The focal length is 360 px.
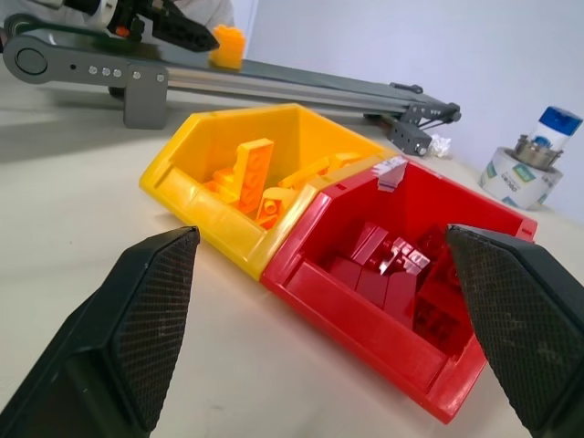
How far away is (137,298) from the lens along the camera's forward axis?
0.07m

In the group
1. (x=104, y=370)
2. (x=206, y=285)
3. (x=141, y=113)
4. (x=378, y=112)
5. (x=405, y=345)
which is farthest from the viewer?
(x=378, y=112)

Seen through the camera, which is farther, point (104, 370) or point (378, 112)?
point (378, 112)

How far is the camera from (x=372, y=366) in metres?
0.17

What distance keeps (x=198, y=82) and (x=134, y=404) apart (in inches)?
15.28

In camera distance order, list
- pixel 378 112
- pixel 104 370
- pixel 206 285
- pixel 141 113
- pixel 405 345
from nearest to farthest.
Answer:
pixel 104 370 → pixel 405 345 → pixel 206 285 → pixel 141 113 → pixel 378 112

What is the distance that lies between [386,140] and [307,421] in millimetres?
538

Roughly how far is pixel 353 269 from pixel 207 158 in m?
0.13

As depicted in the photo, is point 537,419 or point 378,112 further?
point 378,112

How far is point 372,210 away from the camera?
26.9cm

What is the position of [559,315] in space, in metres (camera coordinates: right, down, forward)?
(0.046, 0.016, 0.061)

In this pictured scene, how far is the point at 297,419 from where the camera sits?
0.17 metres

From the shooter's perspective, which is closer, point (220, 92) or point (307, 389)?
point (307, 389)

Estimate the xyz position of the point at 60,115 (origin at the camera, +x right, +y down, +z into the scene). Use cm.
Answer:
(-22.9, -10.5, 36.0)

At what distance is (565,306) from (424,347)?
0.379 ft

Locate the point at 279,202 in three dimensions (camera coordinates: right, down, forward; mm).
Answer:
(-6, -13, 267)

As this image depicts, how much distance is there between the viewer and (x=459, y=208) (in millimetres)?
286

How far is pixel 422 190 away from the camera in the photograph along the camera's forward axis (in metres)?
0.29

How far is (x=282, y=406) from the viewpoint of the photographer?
0.17 m

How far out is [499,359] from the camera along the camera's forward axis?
0.255ft

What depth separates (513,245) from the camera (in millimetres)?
76

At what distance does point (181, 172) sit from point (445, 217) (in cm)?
20.7
